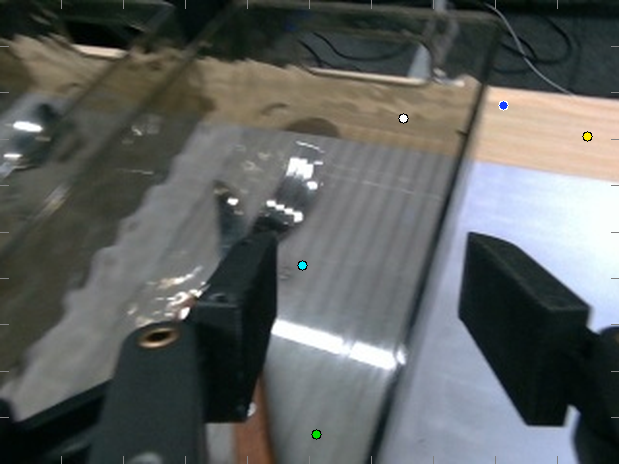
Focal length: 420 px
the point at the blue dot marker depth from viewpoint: 11.0 inches
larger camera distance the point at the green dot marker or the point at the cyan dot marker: the point at the cyan dot marker
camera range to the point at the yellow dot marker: 10.0 inches
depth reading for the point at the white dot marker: 10.3 inches
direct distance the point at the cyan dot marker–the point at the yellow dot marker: 7.7 inches
